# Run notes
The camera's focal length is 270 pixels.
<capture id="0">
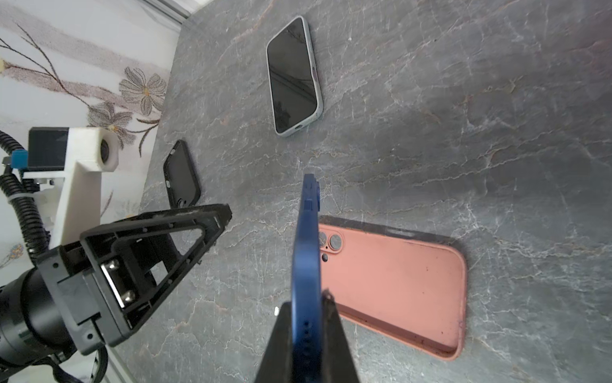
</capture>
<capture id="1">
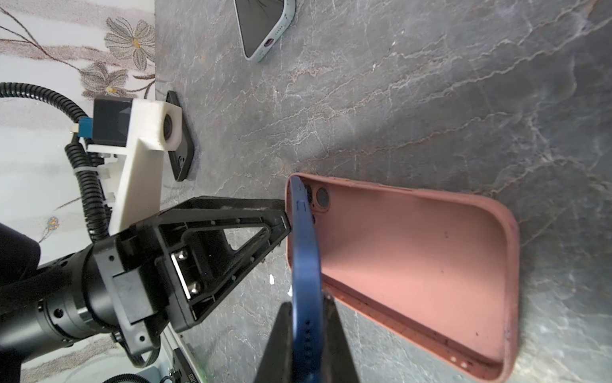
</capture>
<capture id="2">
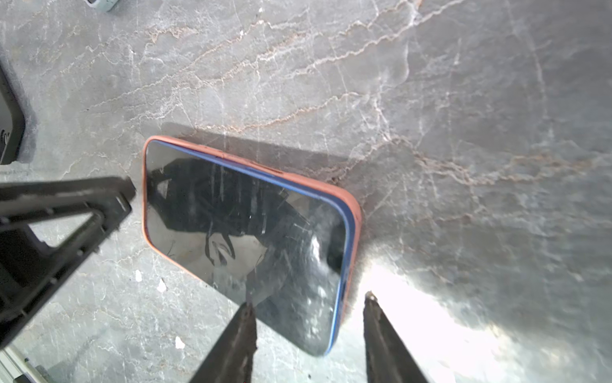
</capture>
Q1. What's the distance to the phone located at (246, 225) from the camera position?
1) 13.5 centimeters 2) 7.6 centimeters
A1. 1)

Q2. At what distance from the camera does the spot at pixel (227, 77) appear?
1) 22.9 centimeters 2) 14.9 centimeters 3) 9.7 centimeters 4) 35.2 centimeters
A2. 2)

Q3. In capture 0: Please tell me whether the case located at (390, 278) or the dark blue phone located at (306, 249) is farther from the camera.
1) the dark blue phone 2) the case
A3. 2)

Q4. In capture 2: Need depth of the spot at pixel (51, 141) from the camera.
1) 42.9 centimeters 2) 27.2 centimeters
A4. 2)

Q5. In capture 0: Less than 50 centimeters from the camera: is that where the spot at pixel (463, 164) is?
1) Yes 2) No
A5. 1)

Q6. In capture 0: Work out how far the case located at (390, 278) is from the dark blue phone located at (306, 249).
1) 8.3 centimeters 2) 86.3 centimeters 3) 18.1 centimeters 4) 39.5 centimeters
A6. 3)

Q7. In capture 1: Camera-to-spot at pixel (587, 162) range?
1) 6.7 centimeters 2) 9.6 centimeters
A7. 2)

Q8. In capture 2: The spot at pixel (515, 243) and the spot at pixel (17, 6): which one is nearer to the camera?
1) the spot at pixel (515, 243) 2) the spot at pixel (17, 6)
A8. 1)

